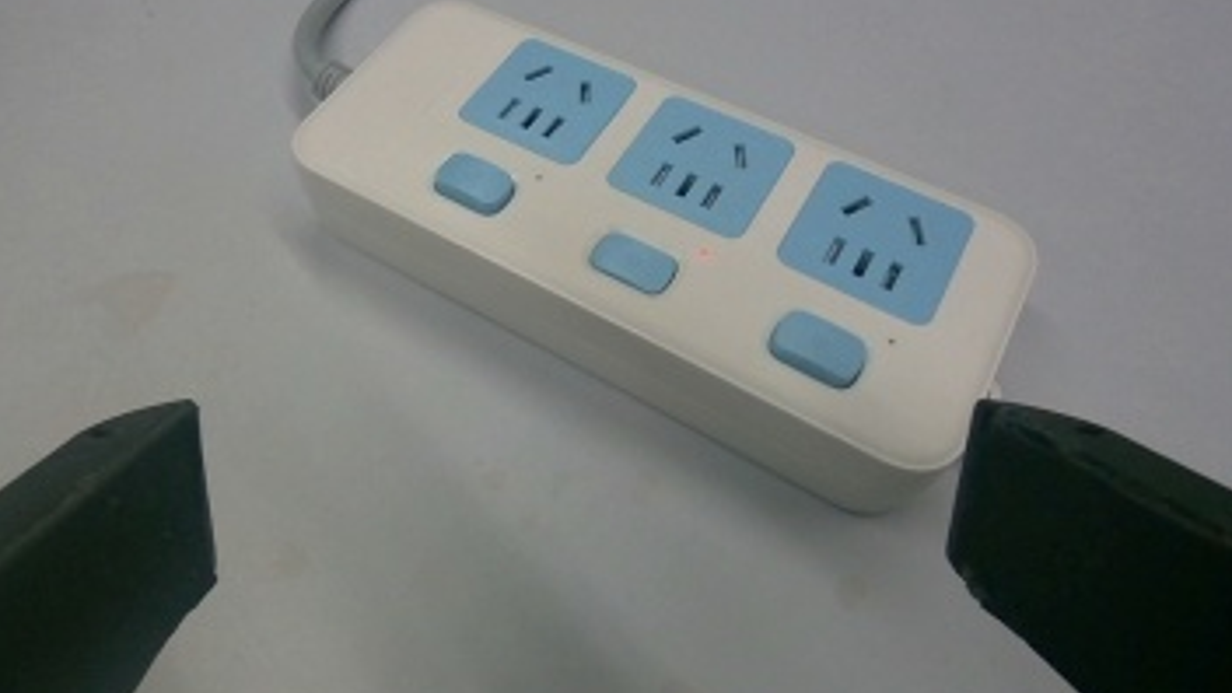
Depth reading at the strip, in centimeters? 16.8 cm
Does the strip fit in 10 cm of space side to side? yep
Okay, and how long is the strip, in centimeters? 16.5 cm
